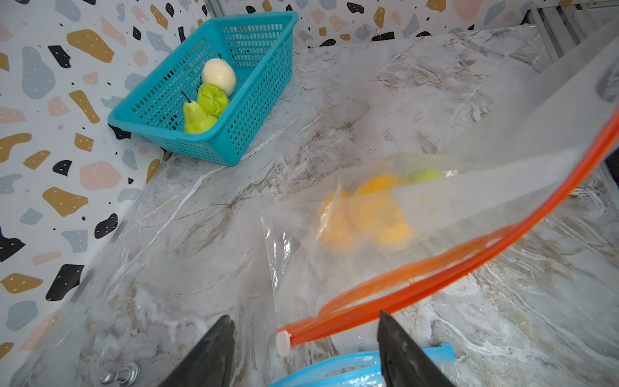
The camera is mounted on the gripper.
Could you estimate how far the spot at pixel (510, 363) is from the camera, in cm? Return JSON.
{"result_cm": 21.0}
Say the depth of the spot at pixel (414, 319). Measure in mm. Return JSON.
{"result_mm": 242}
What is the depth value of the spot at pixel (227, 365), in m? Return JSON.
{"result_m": 0.085}
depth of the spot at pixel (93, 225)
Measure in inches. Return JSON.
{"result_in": 15.5}
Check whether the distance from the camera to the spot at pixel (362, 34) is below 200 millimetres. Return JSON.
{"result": false}
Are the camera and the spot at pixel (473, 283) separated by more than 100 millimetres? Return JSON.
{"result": true}
